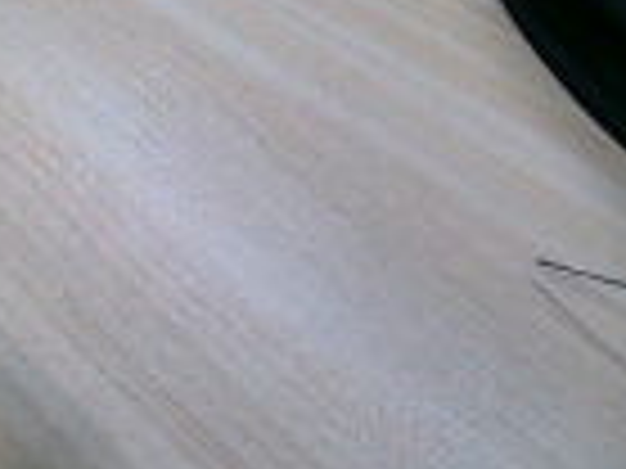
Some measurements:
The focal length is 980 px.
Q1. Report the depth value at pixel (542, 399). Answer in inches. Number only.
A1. 4.3

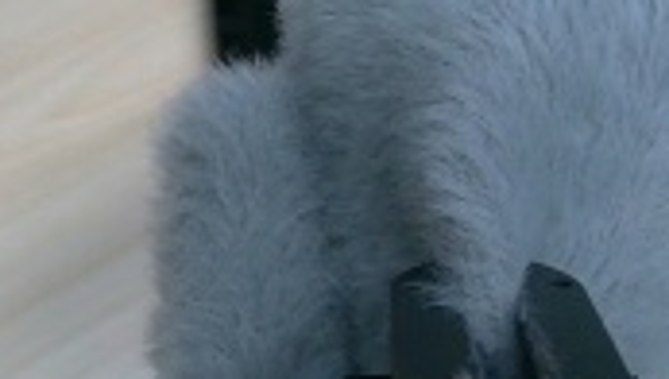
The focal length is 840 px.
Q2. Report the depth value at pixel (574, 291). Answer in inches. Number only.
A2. 4.0

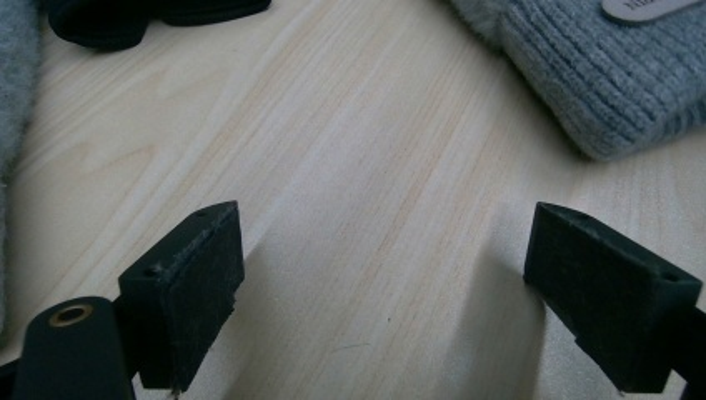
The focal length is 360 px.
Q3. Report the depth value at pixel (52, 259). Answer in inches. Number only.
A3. 4.2

